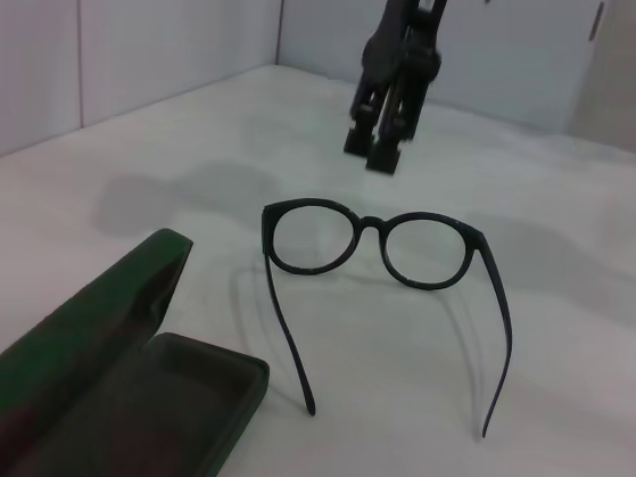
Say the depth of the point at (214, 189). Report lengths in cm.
57.4 centimeters
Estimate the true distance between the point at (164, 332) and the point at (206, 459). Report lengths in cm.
9.2 centimeters
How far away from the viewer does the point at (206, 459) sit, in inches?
12.0 inches
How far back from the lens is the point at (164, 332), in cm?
37.6 centimeters
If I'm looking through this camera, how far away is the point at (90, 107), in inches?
25.3 inches
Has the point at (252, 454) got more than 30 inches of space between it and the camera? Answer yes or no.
no
